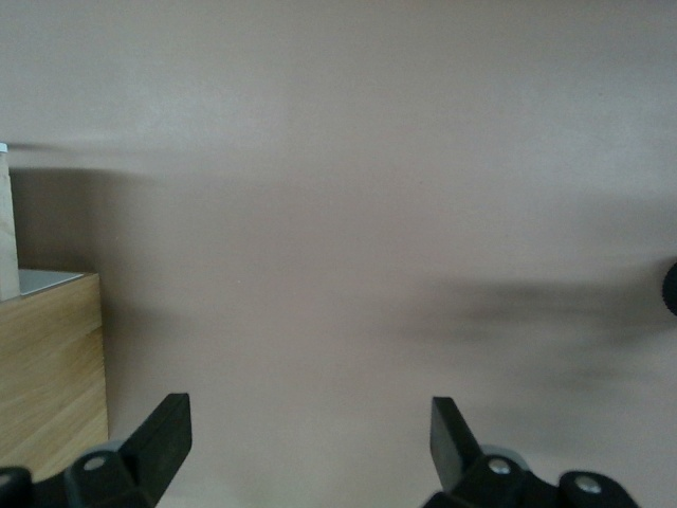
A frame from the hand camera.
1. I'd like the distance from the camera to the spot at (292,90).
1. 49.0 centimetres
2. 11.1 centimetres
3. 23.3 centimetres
1. 49.0 centimetres
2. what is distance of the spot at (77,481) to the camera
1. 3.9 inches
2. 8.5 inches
1. 3.9 inches
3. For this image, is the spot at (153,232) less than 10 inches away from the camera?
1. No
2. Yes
1. No
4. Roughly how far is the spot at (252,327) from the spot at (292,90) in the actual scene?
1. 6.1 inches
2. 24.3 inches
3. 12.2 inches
3. 12.2 inches
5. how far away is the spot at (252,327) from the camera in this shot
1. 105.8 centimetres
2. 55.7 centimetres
2. 55.7 centimetres
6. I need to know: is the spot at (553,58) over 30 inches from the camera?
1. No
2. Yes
1. No
